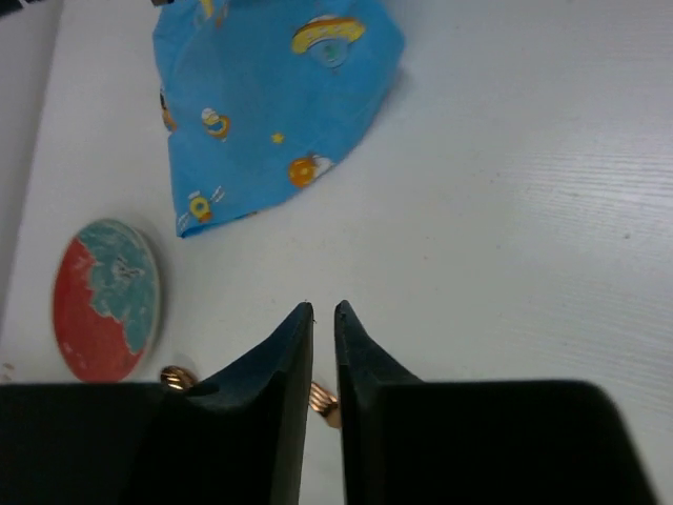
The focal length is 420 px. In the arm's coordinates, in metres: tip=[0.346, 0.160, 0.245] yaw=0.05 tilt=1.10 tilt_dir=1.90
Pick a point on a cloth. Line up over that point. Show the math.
Cloth: pixel (274, 84)
Spot straight below the gripper: (460, 314)
Offset right in the image: about -0.147 m
Offset up in the image: about 0.218 m
Image right, in the arm's axes = (cos(yaw), sin(yaw)) = (cos(0.05), sin(0.05)) = (0.999, 0.050)
Image up, in the arm's axes = (-sin(yaw), cos(yaw)) = (-0.050, 0.999)
Move = offset right * image right + offset up * image up = -0.147 * (0.999, 0.050) + 0.218 * (-0.050, 0.999) = (-0.158, 0.210) m
Goal = tip + move = (0.346, 0.160) + (-0.158, 0.210) = (0.188, 0.370) m
Distance to move = sqrt((-0.158)^2 + 0.210^2) = 0.263 m
Already lined up (within 0.02 m)? 0.263 >= 0.02, so no
